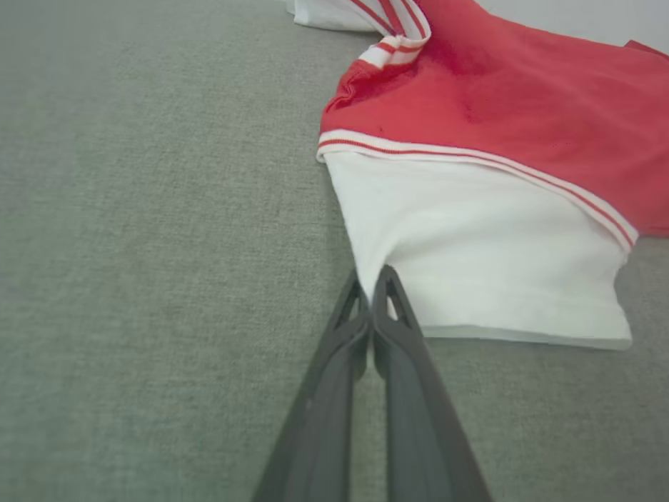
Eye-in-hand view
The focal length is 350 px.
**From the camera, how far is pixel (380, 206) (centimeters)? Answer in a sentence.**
The z-distance from the camera to pixel (380, 206) is 14.9 centimeters.

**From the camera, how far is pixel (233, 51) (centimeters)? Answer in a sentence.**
The z-distance from the camera to pixel (233, 51) is 23.7 centimeters.

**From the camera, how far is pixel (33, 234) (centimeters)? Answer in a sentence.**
The z-distance from the camera to pixel (33, 234) is 14.0 centimeters.

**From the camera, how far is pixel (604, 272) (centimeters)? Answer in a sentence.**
The z-distance from the camera to pixel (604, 272) is 15.1 centimeters.

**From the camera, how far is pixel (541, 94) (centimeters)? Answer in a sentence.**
The z-distance from the camera to pixel (541, 94) is 21.5 centimeters.

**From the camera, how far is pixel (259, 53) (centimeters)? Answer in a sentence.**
The z-distance from the camera to pixel (259, 53) is 24.0 centimeters.

